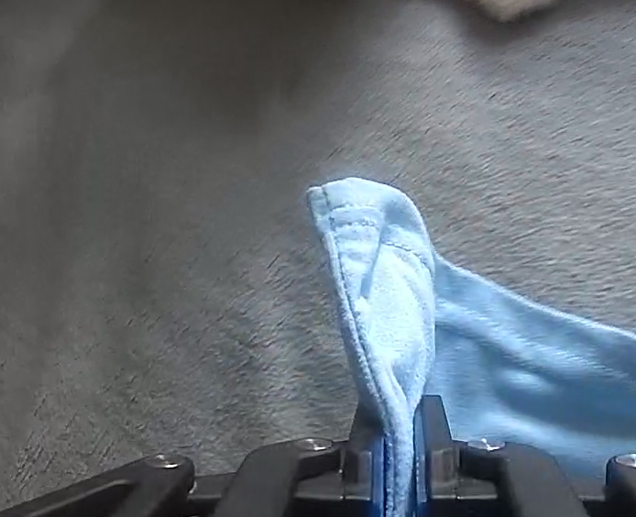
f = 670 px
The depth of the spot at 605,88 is 9.8 in.
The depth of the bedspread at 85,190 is 12.1 in.
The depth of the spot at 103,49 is 14.4 in.
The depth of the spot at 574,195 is 9.0 in.
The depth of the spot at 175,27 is 13.9 in.
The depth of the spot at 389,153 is 10.4 in.
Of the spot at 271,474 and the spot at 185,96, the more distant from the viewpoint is the spot at 185,96.
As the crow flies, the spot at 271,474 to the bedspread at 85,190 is 9.5 in.
